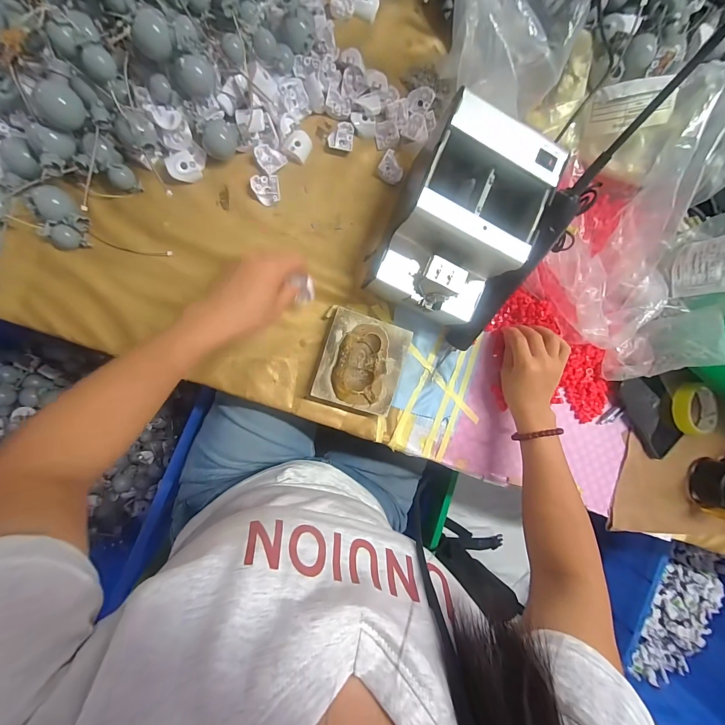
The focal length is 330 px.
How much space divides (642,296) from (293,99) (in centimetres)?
52.1

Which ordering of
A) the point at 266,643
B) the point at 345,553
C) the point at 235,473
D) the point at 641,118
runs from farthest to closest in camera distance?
the point at 235,473 > the point at 641,118 > the point at 345,553 > the point at 266,643

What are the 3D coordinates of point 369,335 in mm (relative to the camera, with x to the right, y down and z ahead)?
(8, -34, 418)

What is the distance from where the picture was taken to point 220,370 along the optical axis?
1.354 feet

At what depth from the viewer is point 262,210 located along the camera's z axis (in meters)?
0.41

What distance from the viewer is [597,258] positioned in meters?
0.45

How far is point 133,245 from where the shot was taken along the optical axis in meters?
0.39

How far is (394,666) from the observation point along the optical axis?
19.2 cm

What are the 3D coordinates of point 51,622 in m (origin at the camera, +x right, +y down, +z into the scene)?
(-0.157, 0.131, 0.169)

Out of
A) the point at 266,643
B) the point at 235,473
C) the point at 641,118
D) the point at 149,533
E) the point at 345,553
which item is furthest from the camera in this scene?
the point at 149,533

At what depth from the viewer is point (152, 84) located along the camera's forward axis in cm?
35.2

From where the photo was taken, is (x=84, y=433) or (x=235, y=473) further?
(x=235, y=473)

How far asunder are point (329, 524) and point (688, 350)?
0.50 m

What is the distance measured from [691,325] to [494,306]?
0.991 feet

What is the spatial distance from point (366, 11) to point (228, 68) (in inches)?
8.56

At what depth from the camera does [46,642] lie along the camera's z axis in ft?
0.52

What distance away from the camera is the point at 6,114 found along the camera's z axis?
344 mm

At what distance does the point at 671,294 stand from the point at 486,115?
40.0cm

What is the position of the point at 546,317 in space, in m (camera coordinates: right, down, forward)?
(0.265, -0.064, 0.480)

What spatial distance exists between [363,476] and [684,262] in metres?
0.56

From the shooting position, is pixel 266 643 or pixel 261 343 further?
pixel 261 343

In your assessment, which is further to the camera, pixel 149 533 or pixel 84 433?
pixel 149 533

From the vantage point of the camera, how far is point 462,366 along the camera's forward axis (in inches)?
18.58
